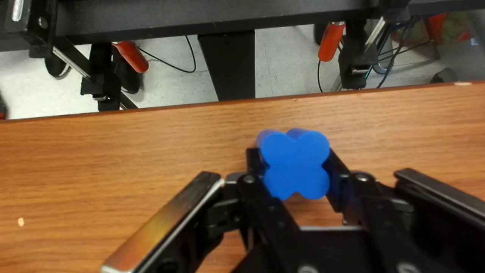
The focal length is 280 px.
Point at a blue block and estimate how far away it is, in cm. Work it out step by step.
Position in the image: (295, 151)
Endpoints: (292, 129), (294, 192)
Size in the image = sqrt((294 - 292)^2 + (192 - 129)^2) = 63 px
Actual size: about 3.8 cm
Distance from the camera = focal length * actual size / size in the image = 280 * 3.8 / 63 = 16.9 cm
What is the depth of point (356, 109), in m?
0.213
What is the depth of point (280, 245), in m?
0.079
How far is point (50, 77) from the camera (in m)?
1.089
